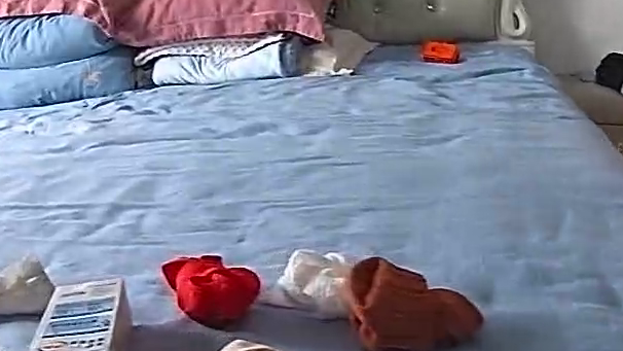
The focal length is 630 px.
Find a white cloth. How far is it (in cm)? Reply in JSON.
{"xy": [314, 277], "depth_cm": 42.4}
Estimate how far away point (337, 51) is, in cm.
164.9
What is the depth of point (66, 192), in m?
0.824
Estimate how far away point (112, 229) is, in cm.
68.2
